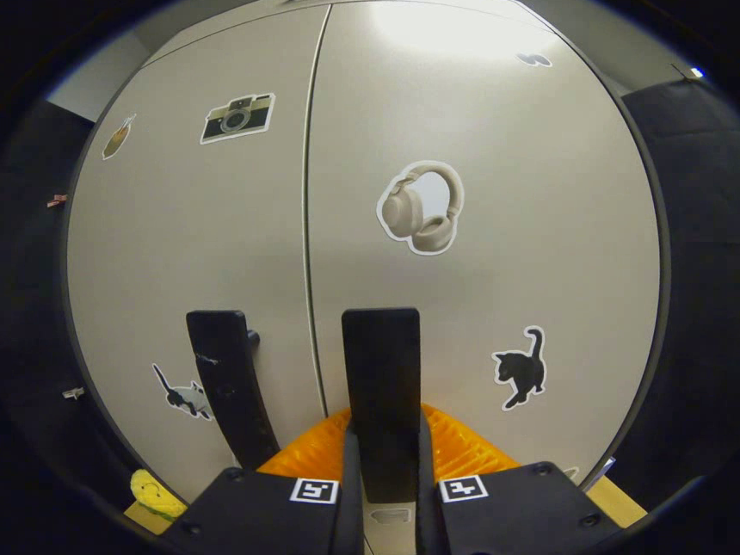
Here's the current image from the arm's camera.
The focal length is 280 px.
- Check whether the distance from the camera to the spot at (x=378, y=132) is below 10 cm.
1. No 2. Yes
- 1
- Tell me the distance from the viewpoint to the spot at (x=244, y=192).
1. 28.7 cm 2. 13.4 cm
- 2
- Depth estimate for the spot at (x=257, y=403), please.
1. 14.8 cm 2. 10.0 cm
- 2
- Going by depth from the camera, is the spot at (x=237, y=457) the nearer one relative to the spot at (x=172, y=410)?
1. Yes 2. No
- 1
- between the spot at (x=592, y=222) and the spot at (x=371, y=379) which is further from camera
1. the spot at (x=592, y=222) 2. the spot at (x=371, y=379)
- 1
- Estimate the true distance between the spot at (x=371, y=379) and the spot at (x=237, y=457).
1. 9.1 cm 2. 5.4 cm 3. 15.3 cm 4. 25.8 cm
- 1
